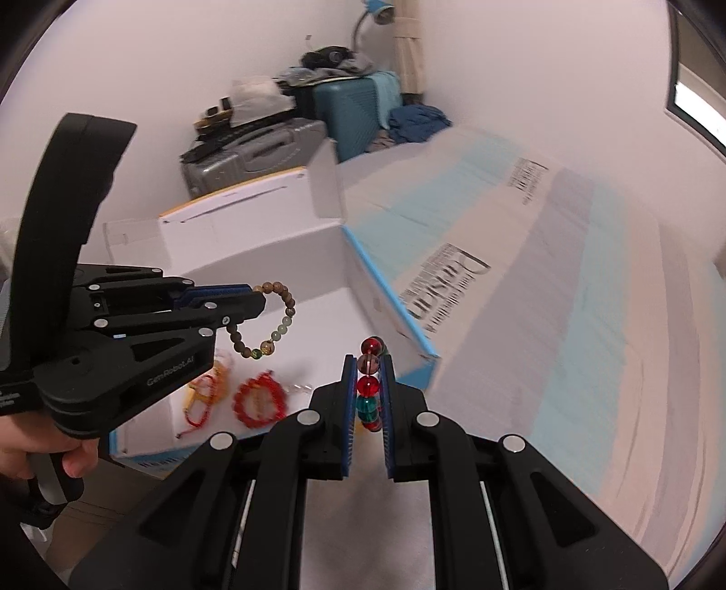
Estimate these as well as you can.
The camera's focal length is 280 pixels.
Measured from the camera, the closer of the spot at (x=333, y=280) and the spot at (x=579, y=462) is the spot at (x=579, y=462).
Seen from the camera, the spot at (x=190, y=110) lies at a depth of 611 mm.
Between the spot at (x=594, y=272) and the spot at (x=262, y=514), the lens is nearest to the spot at (x=262, y=514).
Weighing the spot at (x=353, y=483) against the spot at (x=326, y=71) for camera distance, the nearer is the spot at (x=353, y=483).
